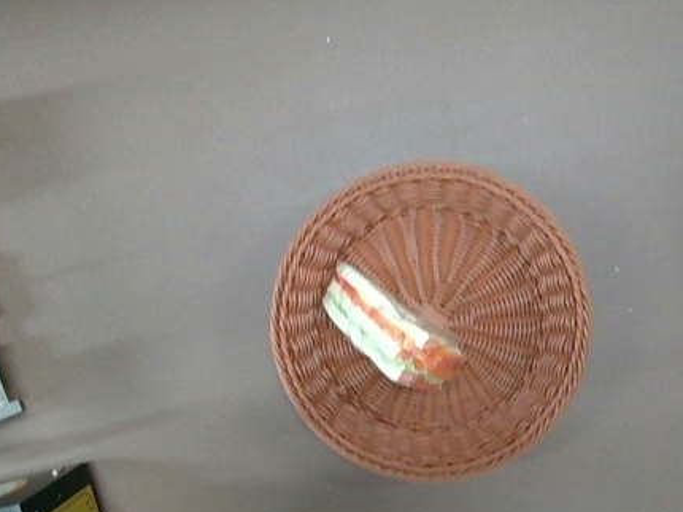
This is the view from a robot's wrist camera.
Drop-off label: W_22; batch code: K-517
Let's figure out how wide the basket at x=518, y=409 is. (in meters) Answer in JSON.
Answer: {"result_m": 0.291}
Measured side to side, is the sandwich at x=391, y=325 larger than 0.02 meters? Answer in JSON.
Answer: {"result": true}
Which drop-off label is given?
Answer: The drop-off label is W_22.
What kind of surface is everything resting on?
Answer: A plain, grayish-brown flat surface
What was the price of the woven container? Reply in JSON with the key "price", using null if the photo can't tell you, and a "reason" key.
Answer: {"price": null, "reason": "The photo doesn't show what it cost."}
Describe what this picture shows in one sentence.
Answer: A sandwich-like item with white, orange-red and pale green layers lies in a round brown woven basket on a plain grayish surface, seen from above.
